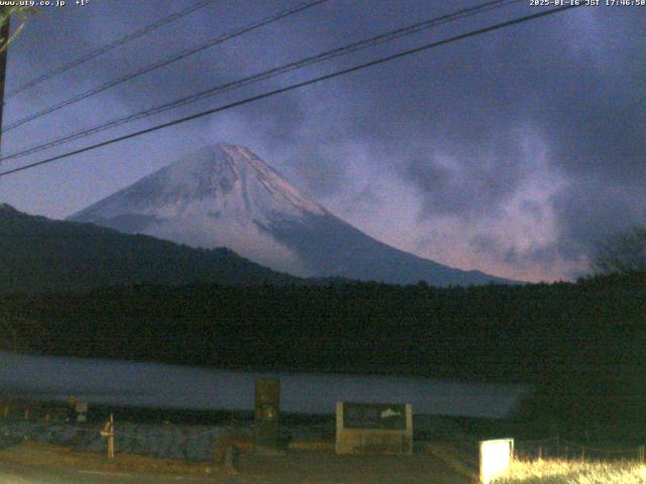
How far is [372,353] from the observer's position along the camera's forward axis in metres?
65.6

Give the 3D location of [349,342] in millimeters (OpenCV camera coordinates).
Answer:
(2417, 9075, 68875)

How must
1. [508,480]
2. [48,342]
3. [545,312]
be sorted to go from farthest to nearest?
[48,342]
[545,312]
[508,480]

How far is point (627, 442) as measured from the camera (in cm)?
2577

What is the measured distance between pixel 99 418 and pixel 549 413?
845 inches

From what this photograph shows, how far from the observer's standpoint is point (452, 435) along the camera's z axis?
1075 inches

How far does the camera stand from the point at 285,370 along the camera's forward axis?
6419 cm

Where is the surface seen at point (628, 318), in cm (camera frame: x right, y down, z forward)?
(1850, 462, 4619)

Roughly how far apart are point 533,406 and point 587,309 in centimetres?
1226

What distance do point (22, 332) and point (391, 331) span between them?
41.3 metres

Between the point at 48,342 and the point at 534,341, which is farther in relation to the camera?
the point at 48,342

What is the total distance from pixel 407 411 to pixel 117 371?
44.9m

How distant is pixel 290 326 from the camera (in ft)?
249

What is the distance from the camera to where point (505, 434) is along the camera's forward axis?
2861 centimetres

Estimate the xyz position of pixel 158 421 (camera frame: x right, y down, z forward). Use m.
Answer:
(-6.88, 7.56, 31.97)

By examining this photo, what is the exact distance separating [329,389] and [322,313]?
980 inches

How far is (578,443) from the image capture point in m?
25.0

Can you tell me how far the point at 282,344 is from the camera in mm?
71438

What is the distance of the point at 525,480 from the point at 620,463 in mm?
3526

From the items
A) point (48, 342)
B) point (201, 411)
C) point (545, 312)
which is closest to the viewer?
point (201, 411)

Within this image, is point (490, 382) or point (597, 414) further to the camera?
point (490, 382)

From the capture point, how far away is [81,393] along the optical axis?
45.3m

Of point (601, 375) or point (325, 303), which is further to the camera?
point (325, 303)
